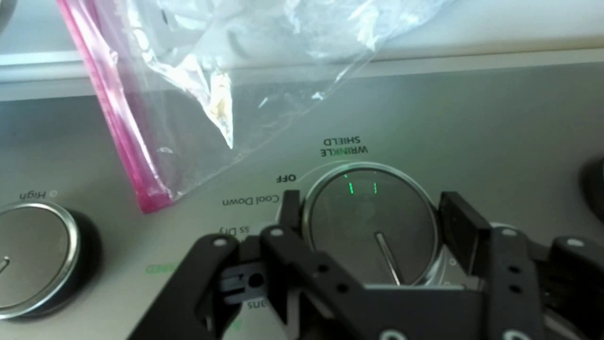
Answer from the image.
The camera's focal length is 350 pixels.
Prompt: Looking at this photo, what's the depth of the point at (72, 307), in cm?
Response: 15.4 cm

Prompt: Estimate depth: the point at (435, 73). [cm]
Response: 22.4 cm

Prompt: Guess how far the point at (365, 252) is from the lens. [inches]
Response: 5.8 in

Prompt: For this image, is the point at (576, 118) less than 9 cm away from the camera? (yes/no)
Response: no

